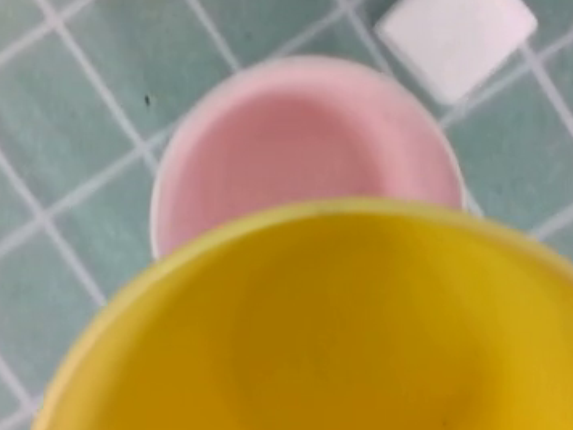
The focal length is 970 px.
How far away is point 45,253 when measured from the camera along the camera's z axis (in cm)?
34.0

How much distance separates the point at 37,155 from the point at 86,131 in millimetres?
19

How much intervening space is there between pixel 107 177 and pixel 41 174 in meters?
0.02

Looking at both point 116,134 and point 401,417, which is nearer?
point 401,417

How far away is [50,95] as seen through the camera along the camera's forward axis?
333 mm

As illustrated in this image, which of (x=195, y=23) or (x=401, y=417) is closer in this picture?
(x=401, y=417)

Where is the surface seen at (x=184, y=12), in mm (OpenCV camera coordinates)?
(-35, -69, 332)

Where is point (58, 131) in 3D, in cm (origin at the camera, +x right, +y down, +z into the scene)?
(-7.9, -2.9, 33.5)

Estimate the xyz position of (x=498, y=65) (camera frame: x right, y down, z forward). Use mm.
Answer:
(67, -47, 310)

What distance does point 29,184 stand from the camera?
33.7cm

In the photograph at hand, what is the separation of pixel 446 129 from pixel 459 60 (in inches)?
1.57

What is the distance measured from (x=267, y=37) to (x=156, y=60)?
3.9cm

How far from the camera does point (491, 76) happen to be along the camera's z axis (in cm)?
34.1

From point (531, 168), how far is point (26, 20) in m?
0.18

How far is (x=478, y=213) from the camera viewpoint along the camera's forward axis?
348mm

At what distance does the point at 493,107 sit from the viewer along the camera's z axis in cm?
34.3

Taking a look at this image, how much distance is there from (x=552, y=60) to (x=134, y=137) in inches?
5.82

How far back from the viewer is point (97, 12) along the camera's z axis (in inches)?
12.99

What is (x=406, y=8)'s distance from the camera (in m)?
0.31

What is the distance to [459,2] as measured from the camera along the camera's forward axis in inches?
12.09

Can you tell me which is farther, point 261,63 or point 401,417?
point 261,63
